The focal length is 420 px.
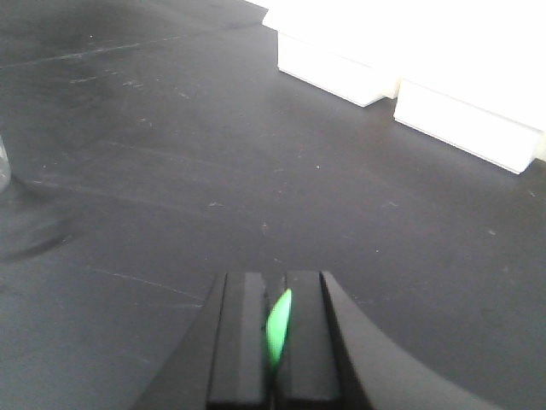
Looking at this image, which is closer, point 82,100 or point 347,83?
point 82,100

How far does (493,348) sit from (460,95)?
21.3 cm

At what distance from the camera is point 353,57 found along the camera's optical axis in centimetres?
40.7

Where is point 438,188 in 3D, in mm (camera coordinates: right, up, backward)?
(133, 2, -339)

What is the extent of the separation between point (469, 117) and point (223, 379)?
1.173ft

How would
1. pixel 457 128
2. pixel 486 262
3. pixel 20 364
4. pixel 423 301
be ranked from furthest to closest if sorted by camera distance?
pixel 457 128 → pixel 486 262 → pixel 423 301 → pixel 20 364

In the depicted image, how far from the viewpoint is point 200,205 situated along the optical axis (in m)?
0.29

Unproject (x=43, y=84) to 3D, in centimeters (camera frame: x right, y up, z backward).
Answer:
(-22.3, 10.4, -41.3)

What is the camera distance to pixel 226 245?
10.23 inches

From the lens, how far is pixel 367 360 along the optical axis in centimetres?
7.1

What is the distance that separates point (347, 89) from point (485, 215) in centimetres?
19.7

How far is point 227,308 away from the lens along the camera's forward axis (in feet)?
0.31

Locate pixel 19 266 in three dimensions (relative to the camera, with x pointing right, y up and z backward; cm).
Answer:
(-13.7, -4.0, -22.9)

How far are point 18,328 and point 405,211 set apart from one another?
24.9 centimetres

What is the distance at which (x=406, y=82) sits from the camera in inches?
15.16

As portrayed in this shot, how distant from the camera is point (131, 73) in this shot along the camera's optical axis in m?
0.46

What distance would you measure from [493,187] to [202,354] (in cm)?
33.6

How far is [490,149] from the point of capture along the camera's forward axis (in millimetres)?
368

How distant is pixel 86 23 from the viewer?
57.6 centimetres

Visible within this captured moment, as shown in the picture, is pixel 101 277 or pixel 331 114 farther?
pixel 331 114

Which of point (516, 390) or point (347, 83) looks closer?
point (516, 390)

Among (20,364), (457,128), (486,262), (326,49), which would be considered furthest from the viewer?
(326,49)

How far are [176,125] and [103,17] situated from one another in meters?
0.34
